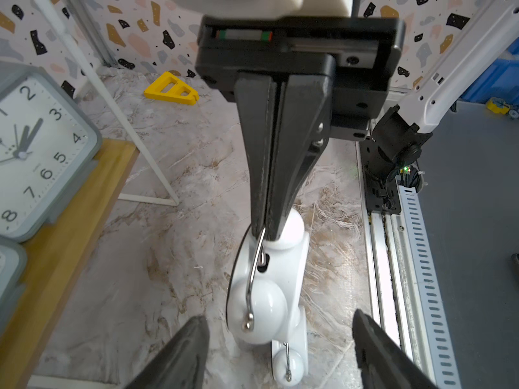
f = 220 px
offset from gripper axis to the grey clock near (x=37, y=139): left 24.5 centimeters, up 4.2 centimeters
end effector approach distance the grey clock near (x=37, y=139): 16.0 centimeters
